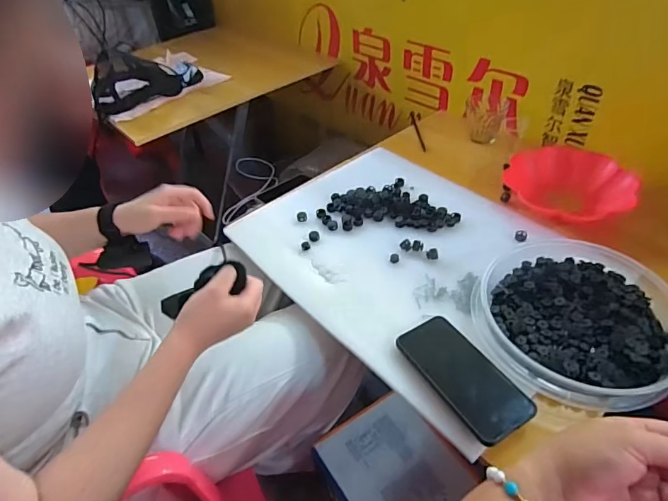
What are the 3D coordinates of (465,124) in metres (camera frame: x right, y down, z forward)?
(0.279, -0.268, 0.937)

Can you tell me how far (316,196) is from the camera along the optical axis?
2.585 feet

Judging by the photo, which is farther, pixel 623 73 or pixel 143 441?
pixel 623 73

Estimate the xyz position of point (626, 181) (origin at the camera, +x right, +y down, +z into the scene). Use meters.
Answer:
(0.477, -0.112, 0.719)

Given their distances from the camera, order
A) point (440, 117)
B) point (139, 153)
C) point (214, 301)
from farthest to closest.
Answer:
1. point (139, 153)
2. point (440, 117)
3. point (214, 301)

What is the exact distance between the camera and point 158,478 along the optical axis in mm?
497

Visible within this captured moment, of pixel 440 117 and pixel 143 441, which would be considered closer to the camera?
pixel 143 441

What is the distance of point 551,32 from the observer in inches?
36.70

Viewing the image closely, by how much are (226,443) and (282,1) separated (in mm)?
1231

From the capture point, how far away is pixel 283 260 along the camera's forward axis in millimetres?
698

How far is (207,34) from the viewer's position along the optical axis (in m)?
1.44

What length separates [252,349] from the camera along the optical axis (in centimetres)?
59.6

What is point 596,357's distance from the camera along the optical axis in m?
0.51

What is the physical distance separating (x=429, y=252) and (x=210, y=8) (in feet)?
4.58

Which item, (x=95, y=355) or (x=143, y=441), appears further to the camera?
(x=95, y=355)

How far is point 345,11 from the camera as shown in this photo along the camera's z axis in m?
1.12

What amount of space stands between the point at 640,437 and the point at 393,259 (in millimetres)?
408

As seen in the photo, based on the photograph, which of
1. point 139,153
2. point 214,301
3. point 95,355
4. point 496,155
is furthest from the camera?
point 139,153

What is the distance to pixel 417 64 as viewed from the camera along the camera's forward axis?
3.354ft

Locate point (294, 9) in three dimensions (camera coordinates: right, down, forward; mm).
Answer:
(-113, -695, 1274)

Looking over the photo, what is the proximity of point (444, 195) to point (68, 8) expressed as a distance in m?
1.59

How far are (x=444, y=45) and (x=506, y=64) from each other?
0.492 ft

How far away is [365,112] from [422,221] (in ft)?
2.07
